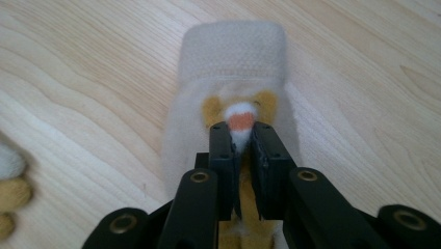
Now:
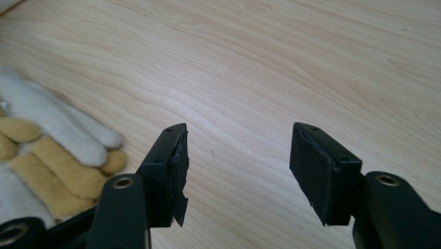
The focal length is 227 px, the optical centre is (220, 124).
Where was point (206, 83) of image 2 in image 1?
[146, 81]
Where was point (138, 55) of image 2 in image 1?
[53, 23]
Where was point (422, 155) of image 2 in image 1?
hidden
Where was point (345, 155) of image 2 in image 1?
on the gripper
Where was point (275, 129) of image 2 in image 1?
hidden
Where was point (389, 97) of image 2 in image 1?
[385, 126]
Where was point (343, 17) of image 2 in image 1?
out of view
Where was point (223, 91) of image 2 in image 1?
[167, 97]
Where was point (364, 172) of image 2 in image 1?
hidden
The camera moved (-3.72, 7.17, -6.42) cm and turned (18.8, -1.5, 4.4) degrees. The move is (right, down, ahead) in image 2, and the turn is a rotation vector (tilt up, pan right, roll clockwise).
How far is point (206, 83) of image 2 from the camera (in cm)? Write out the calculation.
Match in image 1: (146, 81)
Lens distortion: small
Without the rotation = (146, 81) rotated by (-18.8, 1.5, -4.4) degrees = (153, 162)
Shift in y = 162 - 83 = 79 px
Pixels from centre = 162 - 124 = 38 px
Depth = (focal length * move down - pixels from centre * move ahead) / shift = (227 * 7.17 - 38 * (-6.42)) / 79 = (1627.59 - (-243.96)) / 79 = 1871.55 / 79 = 23.7 cm
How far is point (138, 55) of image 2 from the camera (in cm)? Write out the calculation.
Match in image 1: (53, 23)
Lens distortion: small
Without the rotation = (53, 23) rotated by (-18.8, 1.5, -4.4) degrees = (70, 116)
Shift in x = 70 - 138 = -68 px
Pixels from centre = 70 - 220 = -150 px
Depth = (focal length * move right - pixels from centre * move ahead) / shift = (227 * (-3.72) - (-150) * (-6.42)) / (-68) = (-844.44 - 963) / (-68) = -1807.44 / (-68) = 26.6 cm
